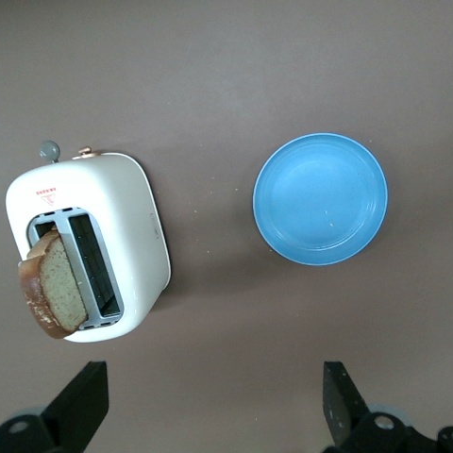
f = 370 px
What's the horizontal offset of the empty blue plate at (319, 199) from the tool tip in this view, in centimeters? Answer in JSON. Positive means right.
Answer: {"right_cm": 13.0}
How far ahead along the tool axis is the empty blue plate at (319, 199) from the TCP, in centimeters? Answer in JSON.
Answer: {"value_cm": 39.9}
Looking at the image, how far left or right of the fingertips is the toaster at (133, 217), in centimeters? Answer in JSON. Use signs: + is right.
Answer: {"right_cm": -12.3}
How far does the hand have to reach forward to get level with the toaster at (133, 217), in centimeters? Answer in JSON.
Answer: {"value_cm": 29.8}
